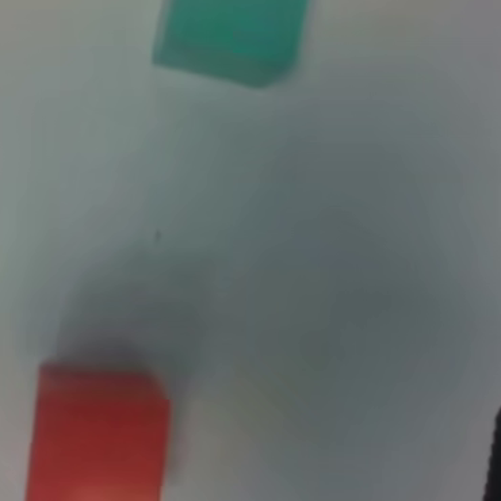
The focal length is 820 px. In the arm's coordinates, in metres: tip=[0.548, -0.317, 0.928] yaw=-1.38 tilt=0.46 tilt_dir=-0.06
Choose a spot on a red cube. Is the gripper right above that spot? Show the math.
Red cube: at (96, 450)
Spot straight below the gripper: (81, 356)
Offset right in the picture ≈ 0.002 m
Offset up in the picture ≈ -0.024 m
Picture right, in the arm's axes = (cos(yaw), sin(yaw)) = (cos(-1.38), sin(-1.38)) = (0.190, -0.982)
Picture up, in the arm's axes = (-sin(yaw), cos(yaw)) = (0.982, 0.190)
Move = offset right × picture right + offset up × picture up = 0.002 × (0.190, -0.982) + (-0.024) × (0.982, 0.190) = (-0.023, -0.007) m
Goal = tip + move = (0.548, -0.317) + (-0.023, -0.007) = (0.525, -0.324) m
Length of the move = √((-0.023)² + (-0.007)²) = 0.024 m
Lined up (within 0.02 m)? 0.024 ≥ 0.02, so no
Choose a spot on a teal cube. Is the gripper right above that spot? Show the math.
Teal cube: at (238, 2)
Spot straight below the gripper: (81, 356)
Offset right in the picture ≈ 0.042 m
Offset up in the picture ≈ 0.109 m
Picture right, in the arm's axes = (cos(yaw), sin(yaw)) = (cos(-1.38), sin(-1.38)) = (0.190, -0.982)
Picture up, in the arm's axes = (-sin(yaw), cos(yaw)) = (0.982, 0.190)
Move = offset right × picture right + offset up × picture up = 0.042 × (0.190, -0.982) + 0.109 × (0.982, 0.190) = (0.115, -0.021) m
Goal = tip + move = (0.548, -0.317) + (0.115, -0.021) = (0.663, -0.338) m
Length of the move = √(0.115² + (-0.021)²) = 0.117 m
Lined up (within 0.02 m)? 0.117 ≥ 0.02, so no
